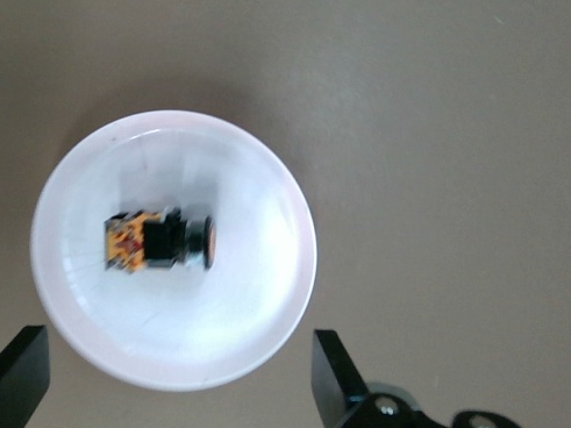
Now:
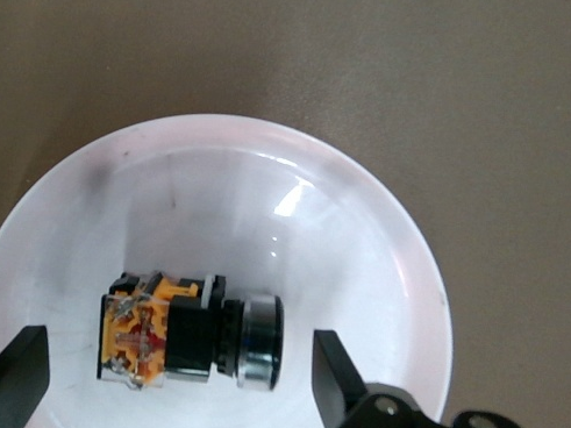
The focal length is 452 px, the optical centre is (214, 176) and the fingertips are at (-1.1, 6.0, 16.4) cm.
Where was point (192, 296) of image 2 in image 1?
[157, 218]
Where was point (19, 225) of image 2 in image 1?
[53, 189]
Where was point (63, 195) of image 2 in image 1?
[78, 168]
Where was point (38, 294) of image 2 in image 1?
[70, 231]
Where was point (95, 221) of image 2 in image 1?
[100, 181]
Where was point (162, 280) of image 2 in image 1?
[142, 213]
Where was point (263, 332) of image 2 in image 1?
[197, 235]
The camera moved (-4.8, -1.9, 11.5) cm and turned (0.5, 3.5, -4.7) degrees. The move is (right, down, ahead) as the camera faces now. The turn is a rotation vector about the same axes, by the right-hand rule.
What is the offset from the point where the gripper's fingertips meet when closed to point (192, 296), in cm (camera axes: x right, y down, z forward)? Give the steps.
In image 1: (157, 218)
Lens distortion: small
Corrected for the turn = (157, 218) rotated by (-0.5, -3.5, 4.7) degrees = (125, 216)
Shift in y = 216 − 296 = -80 px
Pixels from centre = 216 − 176 = 40 px
Depth = (focal length × move down − pixels from centre × move ahead) ÷ shift = (452 × (-1.9) − 40 × 11.5) ÷ (-80) = (-858.8 − 460) ÷ (-80) = -1318.8 ÷ (-80) = 16.5 cm
Right of the camera = (x − centre x) × depth ÷ focal length = (192 − 214) × 16.5 ÷ 452 = -0.8 cm
Down from the camera = (y − centre y) × depth ÷ focal length = (296 − 176) × 16.5 ÷ 452 = 4.4 cm
Offset = (right, down, depth) − fingertips = (-0.8, 4.4, 16.5) − (-1.1, 6.0, 16.4) = (0.3, -1.6, 0.1) cm
Would closing now pinch that exact spot? maybe
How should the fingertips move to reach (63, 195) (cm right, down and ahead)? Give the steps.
In image 1: (78, 168)
Lens distortion: small
Corrected for the turn = (78, 168) rotated by (-0.5, -3.5, 4.7) degrees = (48, 159)
Shift in y = 159 − 195 = -36 px
Pixels from centre = 159 − 176 = -17 px
Depth = (focal length × move down − pixels from centre × move ahead) ÷ shift = (452 × (-1.9) − (-17) × 11.5) ÷ (-36) = (-858.8 − (-195.5)) ÷ (-36) = -663.3 ÷ (-36) = 18.4 cm
Right of the camera = (x − centre x) × depth ÷ focal length = (63 − 214) × 18.4 ÷ 452 = -6.1 cm
Down from the camera = (y − centre y) × depth ÷ focal length = (195 − 176) × 18.4 ÷ 452 = 0.8 cm
Offset = (right, down, depth) − fingertips = (-6.1, 0.8, 18.4) − (-1.1, 6.0, 16.4) = (-5.0, -5.2, 2.0) cm
Would closing now pinch that exact spot? no
